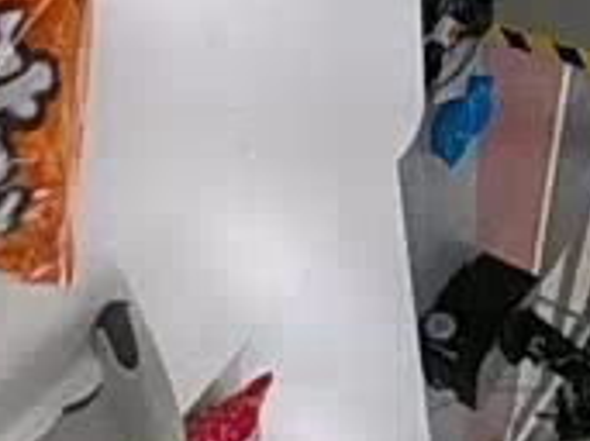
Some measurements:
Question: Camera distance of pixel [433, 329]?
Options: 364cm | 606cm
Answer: 364cm

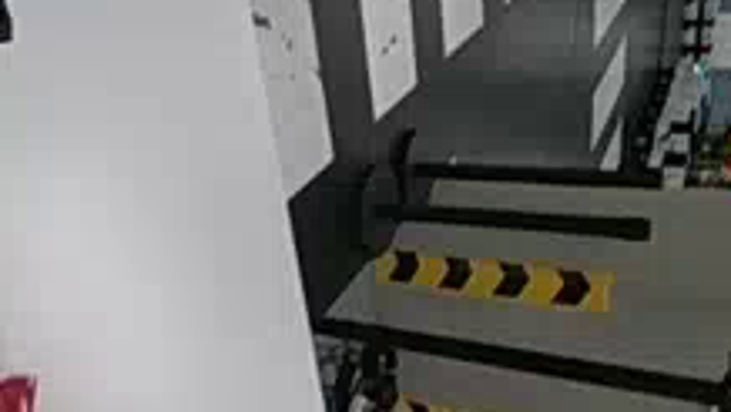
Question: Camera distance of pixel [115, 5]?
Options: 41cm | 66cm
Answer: 41cm

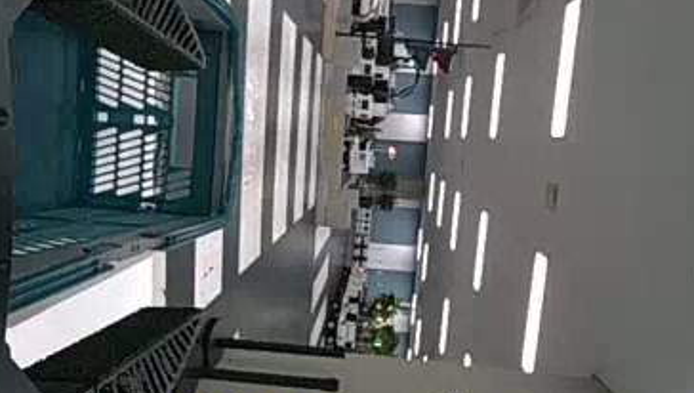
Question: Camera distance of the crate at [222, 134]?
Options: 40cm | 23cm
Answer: 40cm

